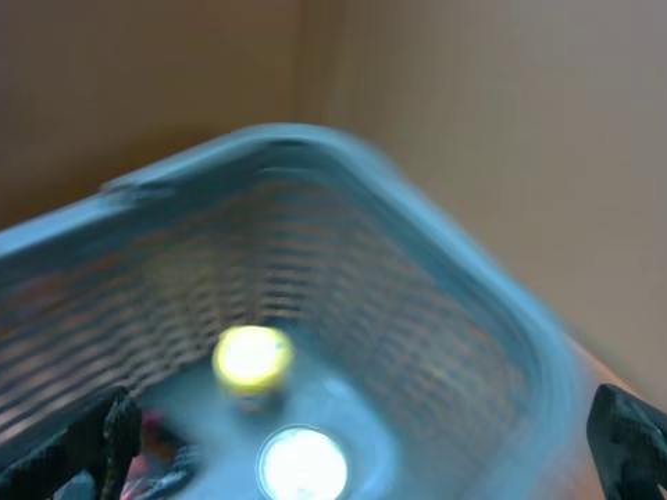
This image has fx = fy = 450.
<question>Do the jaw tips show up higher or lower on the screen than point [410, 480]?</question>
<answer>higher</answer>
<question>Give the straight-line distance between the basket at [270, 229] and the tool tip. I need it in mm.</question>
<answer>286 mm</answer>
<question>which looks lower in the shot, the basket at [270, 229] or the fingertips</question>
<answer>the fingertips</answer>
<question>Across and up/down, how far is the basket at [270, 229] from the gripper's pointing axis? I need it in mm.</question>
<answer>left: 76 mm, then down: 73 mm</answer>
